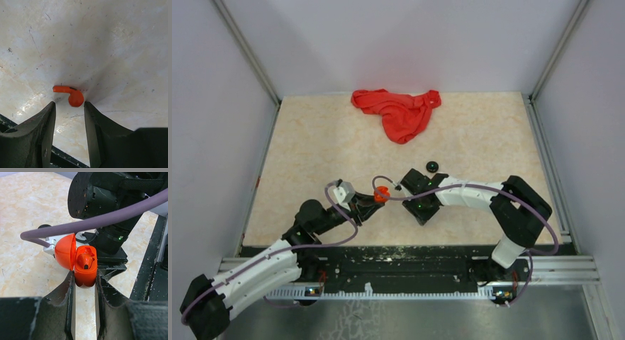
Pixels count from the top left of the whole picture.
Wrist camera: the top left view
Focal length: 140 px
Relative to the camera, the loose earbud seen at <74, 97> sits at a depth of 5.5 inches.
